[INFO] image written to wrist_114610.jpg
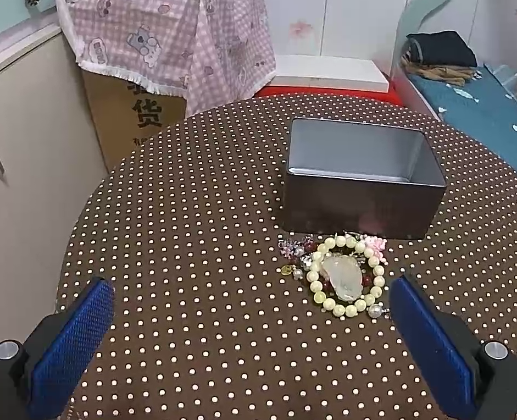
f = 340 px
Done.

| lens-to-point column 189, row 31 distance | 812 mm. |
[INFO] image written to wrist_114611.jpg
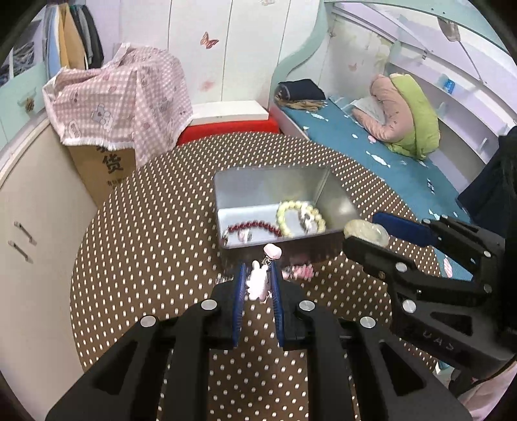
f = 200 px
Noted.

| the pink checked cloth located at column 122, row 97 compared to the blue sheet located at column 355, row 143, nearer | The pink checked cloth. |
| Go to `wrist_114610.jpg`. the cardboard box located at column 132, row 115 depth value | 1060 mm. |
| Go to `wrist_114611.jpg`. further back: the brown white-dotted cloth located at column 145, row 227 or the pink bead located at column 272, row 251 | The brown white-dotted cloth. |
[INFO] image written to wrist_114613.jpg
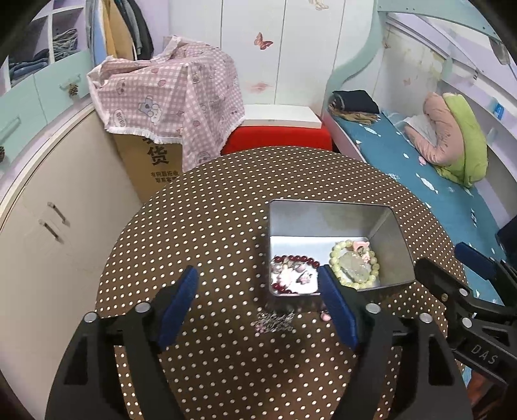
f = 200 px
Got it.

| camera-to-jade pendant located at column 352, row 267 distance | 217 mm. |
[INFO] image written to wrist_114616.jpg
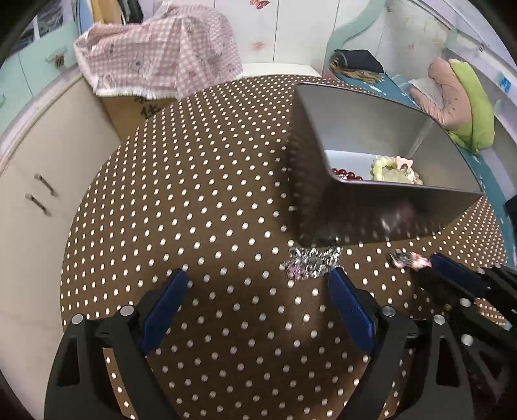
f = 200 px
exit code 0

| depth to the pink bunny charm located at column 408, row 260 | 117 mm. |
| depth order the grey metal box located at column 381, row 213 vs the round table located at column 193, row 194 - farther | The round table. |
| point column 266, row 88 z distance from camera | 248 mm. |
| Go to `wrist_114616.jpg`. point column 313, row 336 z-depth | 103 mm. |
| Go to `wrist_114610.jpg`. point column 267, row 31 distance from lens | 1357 mm. |
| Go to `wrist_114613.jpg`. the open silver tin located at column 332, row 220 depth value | 220 mm. |
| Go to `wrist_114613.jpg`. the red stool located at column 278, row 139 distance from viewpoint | 1208 mm. |
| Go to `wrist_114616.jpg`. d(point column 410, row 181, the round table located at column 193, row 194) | 201 mm. |
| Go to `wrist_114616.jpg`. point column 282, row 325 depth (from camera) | 107 mm. |
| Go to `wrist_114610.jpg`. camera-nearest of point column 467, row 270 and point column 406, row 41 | Point column 467, row 270. |
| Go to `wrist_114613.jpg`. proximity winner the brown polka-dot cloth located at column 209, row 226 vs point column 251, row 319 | Point column 251, row 319. |
